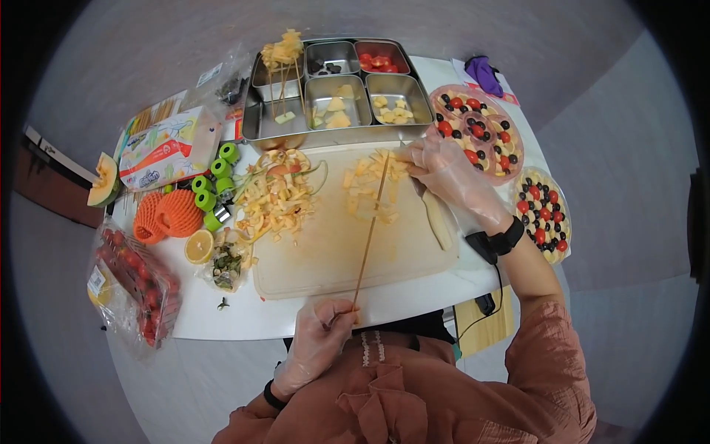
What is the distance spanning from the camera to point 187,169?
11.82 inches

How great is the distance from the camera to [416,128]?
1.250ft

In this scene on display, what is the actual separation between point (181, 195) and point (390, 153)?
0.362 m

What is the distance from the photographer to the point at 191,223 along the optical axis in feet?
0.948

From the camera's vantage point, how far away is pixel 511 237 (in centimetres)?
26.7

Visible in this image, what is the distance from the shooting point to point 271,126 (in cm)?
44.3

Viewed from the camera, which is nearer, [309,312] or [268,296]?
[309,312]

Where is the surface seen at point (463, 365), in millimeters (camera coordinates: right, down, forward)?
(586, 775, 994)

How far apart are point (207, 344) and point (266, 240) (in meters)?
0.907

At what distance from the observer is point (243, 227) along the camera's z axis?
329 mm

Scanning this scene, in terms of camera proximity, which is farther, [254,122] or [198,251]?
[254,122]

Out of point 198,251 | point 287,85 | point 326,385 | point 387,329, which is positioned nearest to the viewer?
point 326,385

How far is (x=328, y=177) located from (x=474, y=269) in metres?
0.294

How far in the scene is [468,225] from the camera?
322 mm

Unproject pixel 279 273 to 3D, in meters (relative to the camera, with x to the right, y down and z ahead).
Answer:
(-0.118, 0.071, 0.325)

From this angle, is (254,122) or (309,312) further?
(254,122)

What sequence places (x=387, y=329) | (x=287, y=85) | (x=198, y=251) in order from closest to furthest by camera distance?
(x=198, y=251)
(x=287, y=85)
(x=387, y=329)

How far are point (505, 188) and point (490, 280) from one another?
0.195 m

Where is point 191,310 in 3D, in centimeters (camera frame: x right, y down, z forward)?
(-28.4, 14.4, 29.1)

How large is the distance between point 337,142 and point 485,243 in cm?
29.5

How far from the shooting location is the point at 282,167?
343mm

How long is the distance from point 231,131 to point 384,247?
36.9 centimetres

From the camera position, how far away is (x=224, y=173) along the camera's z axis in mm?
329
